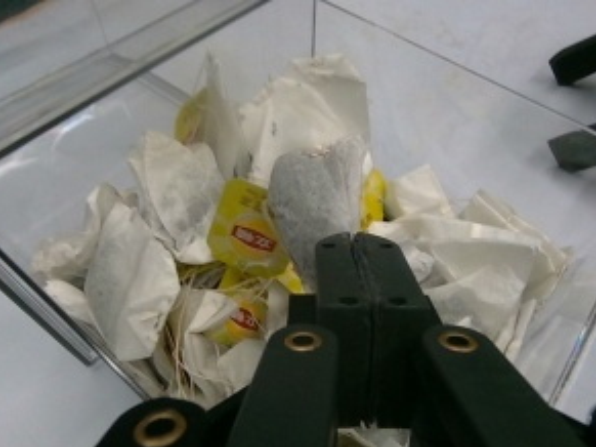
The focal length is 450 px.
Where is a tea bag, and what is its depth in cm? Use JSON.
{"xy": [132, 283], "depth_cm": 14.7}
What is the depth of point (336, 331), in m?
0.079
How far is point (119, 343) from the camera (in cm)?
14.3
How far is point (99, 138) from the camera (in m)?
0.272
